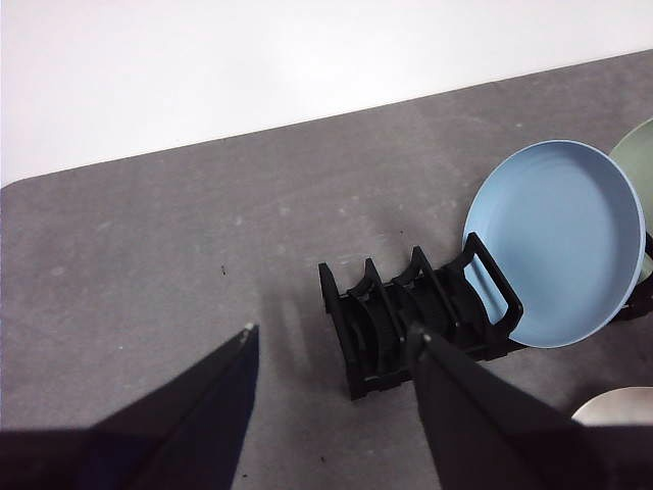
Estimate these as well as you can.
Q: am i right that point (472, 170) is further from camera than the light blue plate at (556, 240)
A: Yes
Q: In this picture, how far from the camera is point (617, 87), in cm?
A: Looks like 80.4 centimeters.
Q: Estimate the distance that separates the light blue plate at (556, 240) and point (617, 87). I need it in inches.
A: Just about 19.8 inches.
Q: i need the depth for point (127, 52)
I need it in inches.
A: Roughly 25.6 inches from the viewpoint.
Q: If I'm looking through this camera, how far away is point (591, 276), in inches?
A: 17.0 inches from the camera.
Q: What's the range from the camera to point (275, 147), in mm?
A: Somewhere near 763 millimeters.
